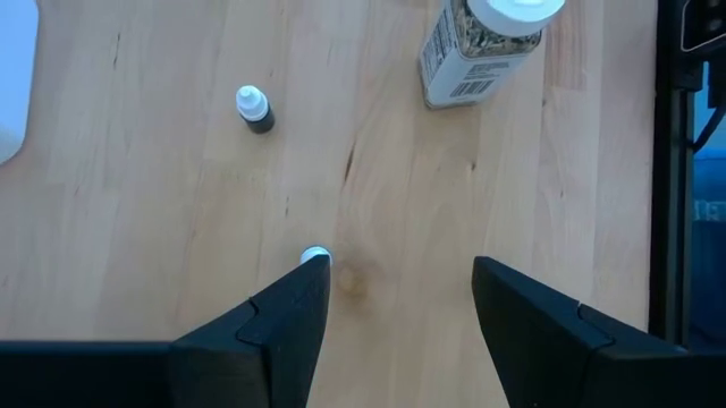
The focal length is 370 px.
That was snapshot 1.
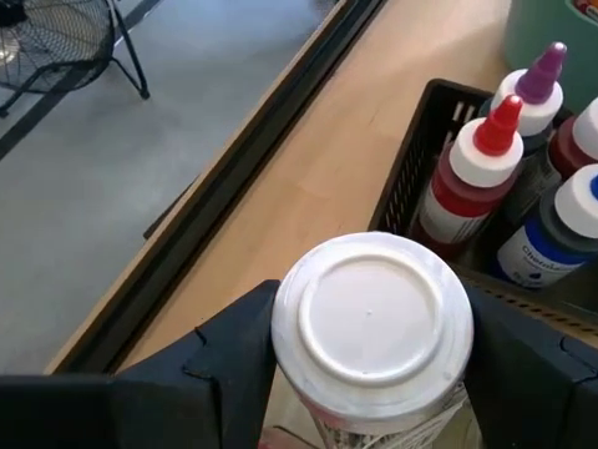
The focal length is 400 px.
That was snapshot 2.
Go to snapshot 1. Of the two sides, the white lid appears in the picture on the left.
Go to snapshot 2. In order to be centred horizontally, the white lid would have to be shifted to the left.
